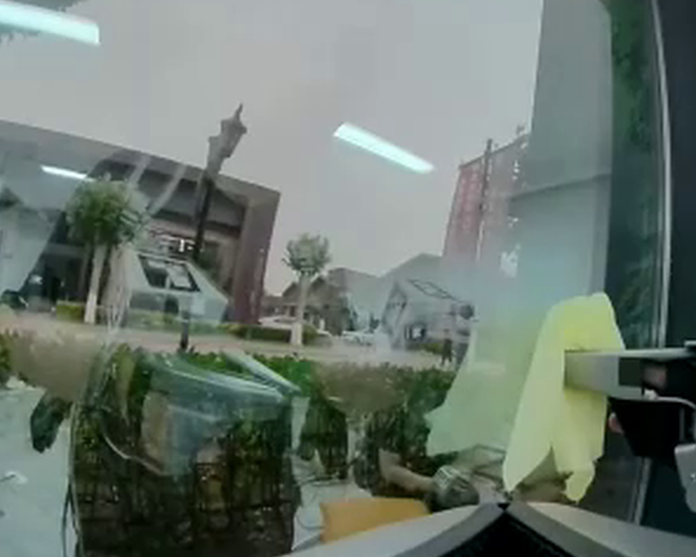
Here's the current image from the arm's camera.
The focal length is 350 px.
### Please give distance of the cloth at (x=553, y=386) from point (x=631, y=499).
Around 0.410m.

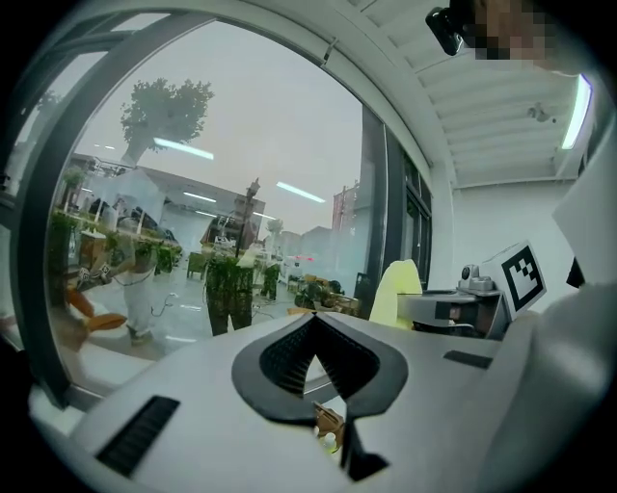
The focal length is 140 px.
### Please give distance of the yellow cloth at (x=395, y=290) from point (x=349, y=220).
Around 0.871m.

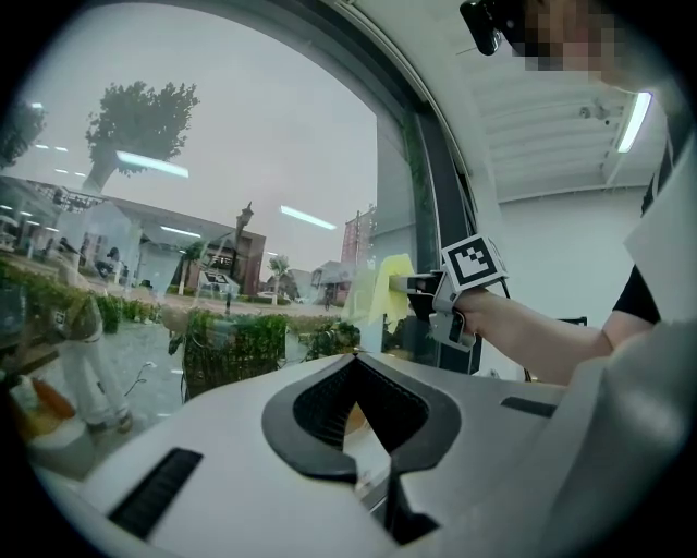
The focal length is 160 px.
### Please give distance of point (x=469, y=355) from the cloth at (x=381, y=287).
Around 0.555m.

